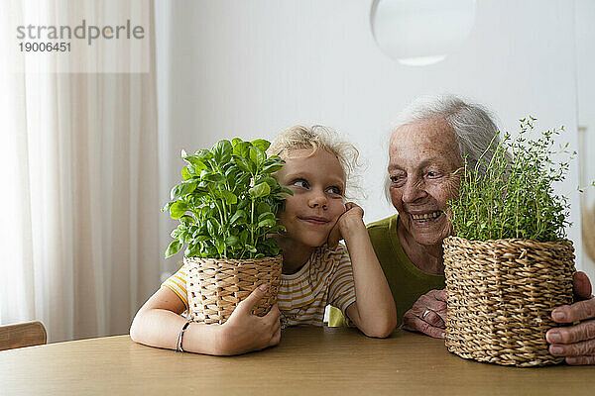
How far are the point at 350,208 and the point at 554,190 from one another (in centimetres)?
162

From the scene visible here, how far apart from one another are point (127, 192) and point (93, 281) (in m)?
0.45

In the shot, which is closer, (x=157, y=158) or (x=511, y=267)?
(x=511, y=267)

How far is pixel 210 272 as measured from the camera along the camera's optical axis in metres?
0.96

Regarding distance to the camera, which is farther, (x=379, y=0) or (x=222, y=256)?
(x=379, y=0)

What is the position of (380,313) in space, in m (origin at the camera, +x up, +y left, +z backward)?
(-0.21, -0.15, -1.11)

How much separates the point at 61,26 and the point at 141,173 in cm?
74

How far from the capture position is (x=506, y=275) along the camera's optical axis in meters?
0.84

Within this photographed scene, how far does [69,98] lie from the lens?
7.74ft

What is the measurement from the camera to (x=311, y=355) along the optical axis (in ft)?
3.16

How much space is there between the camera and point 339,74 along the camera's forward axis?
2.86 metres

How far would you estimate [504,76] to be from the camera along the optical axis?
263 centimetres

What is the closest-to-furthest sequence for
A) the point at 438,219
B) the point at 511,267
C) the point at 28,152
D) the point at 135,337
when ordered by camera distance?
the point at 511,267 → the point at 135,337 → the point at 438,219 → the point at 28,152

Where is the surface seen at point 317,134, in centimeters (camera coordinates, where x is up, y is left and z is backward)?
(14, -4, -129)

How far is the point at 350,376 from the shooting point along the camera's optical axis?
2.75 ft

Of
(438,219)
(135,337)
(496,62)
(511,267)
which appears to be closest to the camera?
(511,267)

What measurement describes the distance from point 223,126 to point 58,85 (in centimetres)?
93

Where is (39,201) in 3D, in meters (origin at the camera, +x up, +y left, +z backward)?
(-0.01, 0.96, -2.22)

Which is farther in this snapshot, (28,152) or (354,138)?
(354,138)

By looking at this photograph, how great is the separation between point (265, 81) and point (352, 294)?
6.34 feet

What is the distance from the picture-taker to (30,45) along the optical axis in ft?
7.20

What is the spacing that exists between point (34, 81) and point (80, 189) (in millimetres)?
458

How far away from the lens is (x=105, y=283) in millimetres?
2543
